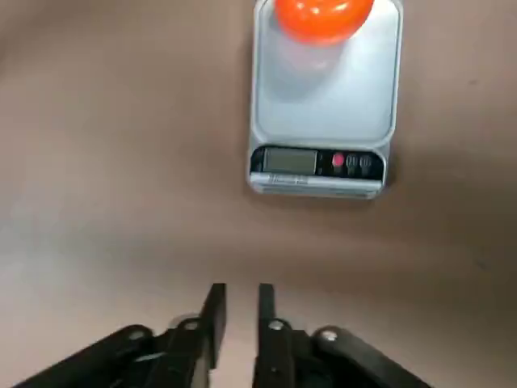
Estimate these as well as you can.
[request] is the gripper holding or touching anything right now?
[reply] No, the jaws are open with nothing between them.
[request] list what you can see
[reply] digital scale, shiny orange-red object, black gripper fingers, brownish surface
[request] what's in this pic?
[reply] A black two-fingered gripper points toward a digital scale with a shiny orange-red object on it, all over a plain brownish surface.
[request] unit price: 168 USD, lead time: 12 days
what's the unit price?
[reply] 168 USD
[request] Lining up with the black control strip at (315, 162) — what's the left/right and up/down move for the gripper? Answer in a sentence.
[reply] That's 6 centimeters to the right and 7 centimeters up.
